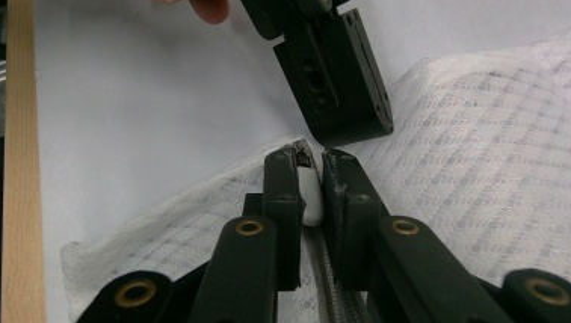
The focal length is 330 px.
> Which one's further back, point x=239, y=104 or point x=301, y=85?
Point x=239, y=104.
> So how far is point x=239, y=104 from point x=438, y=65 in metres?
0.074 m.
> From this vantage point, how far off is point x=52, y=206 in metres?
0.125 m.
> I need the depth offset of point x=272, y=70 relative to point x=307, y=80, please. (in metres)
0.046 m.
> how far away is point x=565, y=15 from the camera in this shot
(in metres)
0.133 m.
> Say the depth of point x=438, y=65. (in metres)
0.101 m.
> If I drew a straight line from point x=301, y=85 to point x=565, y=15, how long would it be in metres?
0.122 m.
